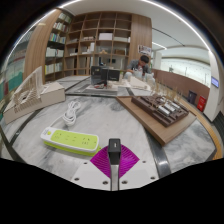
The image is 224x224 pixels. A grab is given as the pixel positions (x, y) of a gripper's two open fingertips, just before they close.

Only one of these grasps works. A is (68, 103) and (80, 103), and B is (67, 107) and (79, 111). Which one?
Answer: B

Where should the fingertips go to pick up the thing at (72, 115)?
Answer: [[64, 111], [79, 112]]

